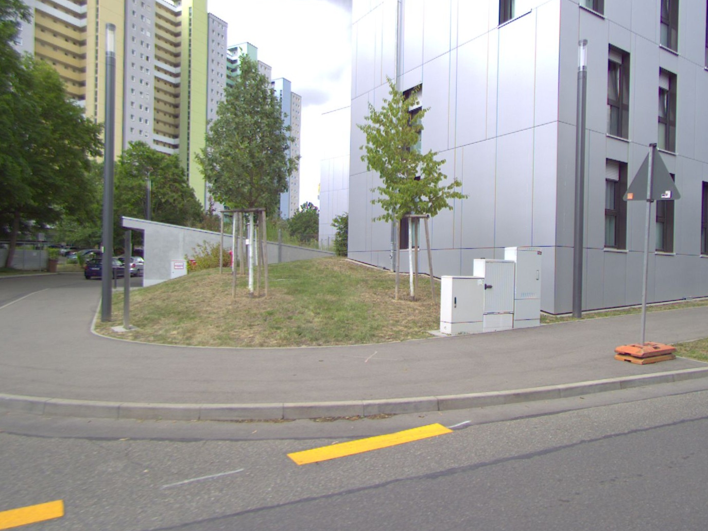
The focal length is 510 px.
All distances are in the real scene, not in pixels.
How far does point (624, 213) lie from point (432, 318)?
6754 mm

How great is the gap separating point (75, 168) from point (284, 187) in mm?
42845

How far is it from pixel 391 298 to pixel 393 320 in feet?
4.88

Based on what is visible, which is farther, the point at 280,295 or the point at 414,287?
the point at 414,287

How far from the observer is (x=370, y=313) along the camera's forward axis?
393 inches

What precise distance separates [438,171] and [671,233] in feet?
25.5

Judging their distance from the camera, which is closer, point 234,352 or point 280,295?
point 234,352

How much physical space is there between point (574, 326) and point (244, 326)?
619 centimetres

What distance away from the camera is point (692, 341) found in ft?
27.4

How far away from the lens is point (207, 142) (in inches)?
433

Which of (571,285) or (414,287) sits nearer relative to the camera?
(571,285)

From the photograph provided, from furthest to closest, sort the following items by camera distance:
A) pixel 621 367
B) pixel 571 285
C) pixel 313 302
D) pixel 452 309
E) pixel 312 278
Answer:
pixel 312 278 → pixel 571 285 → pixel 313 302 → pixel 452 309 → pixel 621 367

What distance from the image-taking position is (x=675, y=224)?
14891 millimetres

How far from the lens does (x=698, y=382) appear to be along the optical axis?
6.25 meters

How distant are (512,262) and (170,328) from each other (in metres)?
6.55

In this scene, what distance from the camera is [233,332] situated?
8.58m

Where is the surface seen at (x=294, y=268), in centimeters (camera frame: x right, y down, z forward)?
(-191, 9, 1641)

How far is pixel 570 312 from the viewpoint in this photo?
441 inches

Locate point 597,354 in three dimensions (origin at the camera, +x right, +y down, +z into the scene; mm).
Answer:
(3564, 1244, 7307)

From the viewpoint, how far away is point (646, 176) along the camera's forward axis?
7.21 metres

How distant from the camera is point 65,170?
38.3 m

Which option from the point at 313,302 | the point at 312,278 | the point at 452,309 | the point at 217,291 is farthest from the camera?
the point at 312,278

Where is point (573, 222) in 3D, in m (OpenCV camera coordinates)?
(4.88, -0.92, 11.10)
